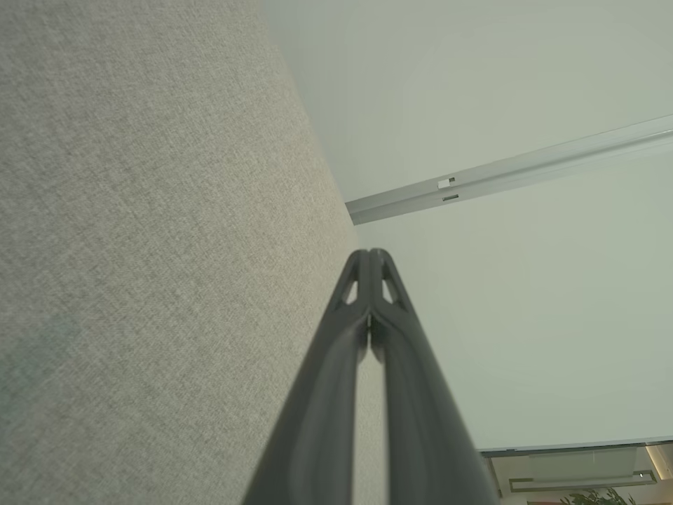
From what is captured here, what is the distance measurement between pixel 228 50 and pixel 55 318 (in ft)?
0.71

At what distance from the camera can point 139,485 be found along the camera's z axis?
14.7 centimetres

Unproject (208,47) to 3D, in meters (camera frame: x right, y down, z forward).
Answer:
(-0.089, -0.143, 0.234)

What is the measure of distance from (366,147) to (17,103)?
2.044 ft

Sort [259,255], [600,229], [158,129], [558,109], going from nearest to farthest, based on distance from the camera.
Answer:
[158,129] → [259,255] → [558,109] → [600,229]

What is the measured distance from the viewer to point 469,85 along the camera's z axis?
59.2cm

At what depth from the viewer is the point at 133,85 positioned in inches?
6.85

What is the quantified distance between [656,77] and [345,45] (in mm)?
536

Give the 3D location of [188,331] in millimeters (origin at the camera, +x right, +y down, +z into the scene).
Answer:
(-75, 40, 178)

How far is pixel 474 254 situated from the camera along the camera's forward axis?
0.78 meters

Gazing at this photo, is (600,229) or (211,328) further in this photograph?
(600,229)

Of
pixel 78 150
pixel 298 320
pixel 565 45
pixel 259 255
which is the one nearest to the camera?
pixel 78 150

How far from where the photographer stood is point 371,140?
0.69 metres

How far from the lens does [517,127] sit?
0.61m

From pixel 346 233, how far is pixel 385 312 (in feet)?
1.07

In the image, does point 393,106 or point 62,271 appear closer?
point 62,271

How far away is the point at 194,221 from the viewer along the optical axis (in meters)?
0.19

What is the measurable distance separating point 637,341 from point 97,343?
3.500ft

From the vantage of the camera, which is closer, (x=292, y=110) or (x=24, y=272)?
(x=24, y=272)

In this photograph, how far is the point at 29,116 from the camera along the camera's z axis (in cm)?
13.2

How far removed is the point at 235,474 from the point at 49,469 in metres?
0.09

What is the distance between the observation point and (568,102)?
0.56m

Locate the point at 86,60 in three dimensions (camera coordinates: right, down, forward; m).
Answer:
(-0.114, -0.088, 0.154)
